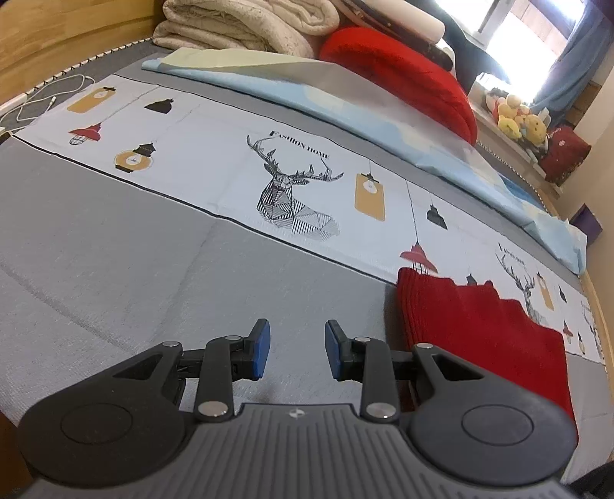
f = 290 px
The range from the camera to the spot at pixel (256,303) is 300 mm.
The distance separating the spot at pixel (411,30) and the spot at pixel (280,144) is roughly 612 mm.
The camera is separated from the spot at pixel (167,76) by 540 mm.
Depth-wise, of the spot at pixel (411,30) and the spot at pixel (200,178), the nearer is the spot at pixel (200,178).
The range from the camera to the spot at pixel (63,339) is 197 mm.
